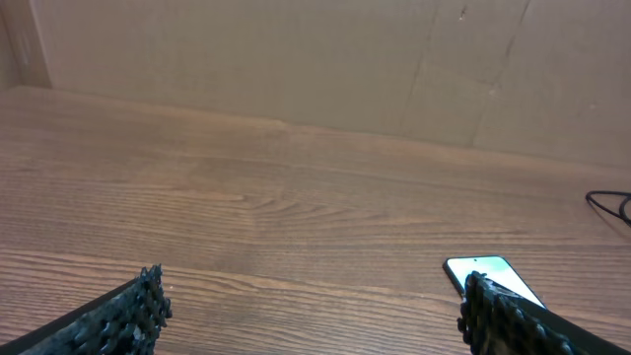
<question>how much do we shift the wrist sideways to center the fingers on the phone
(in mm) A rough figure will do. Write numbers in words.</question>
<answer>Right one hundred ninety-one millimetres</answer>
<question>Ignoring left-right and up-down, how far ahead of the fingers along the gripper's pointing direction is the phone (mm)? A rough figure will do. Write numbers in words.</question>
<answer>One hundred ninety-eight millimetres</answer>
